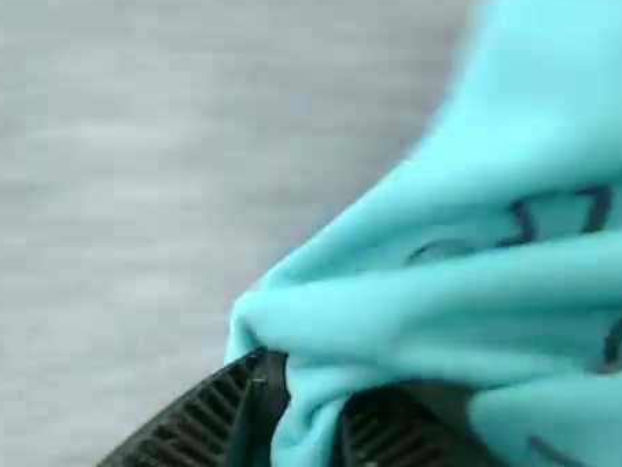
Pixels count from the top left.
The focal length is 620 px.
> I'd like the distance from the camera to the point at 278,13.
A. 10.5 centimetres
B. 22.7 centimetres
A
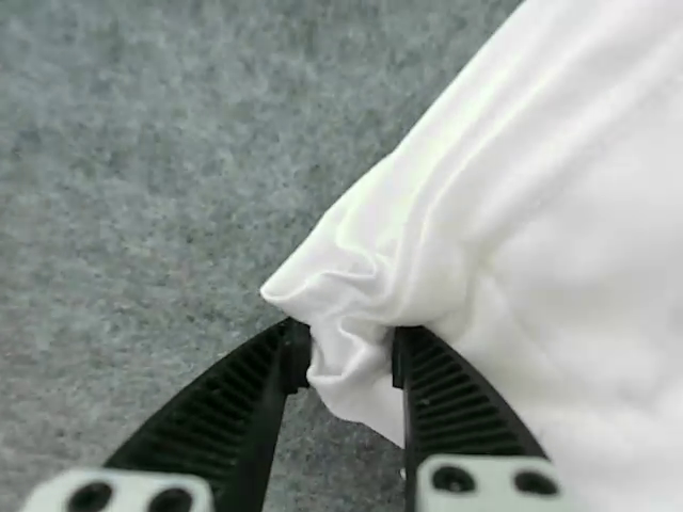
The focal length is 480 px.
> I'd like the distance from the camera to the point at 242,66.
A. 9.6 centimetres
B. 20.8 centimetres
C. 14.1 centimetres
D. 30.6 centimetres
A
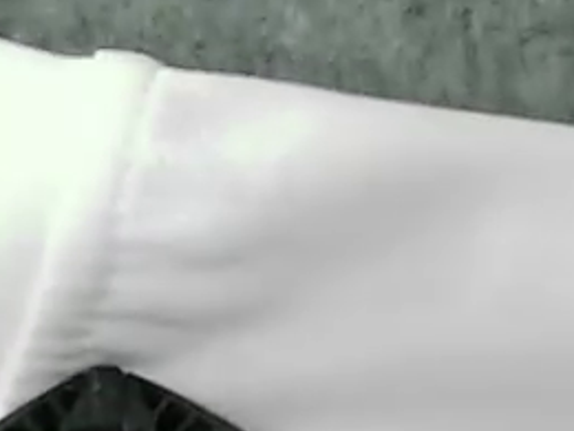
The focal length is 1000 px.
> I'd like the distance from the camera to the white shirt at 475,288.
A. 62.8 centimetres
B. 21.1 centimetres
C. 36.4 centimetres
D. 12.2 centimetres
D
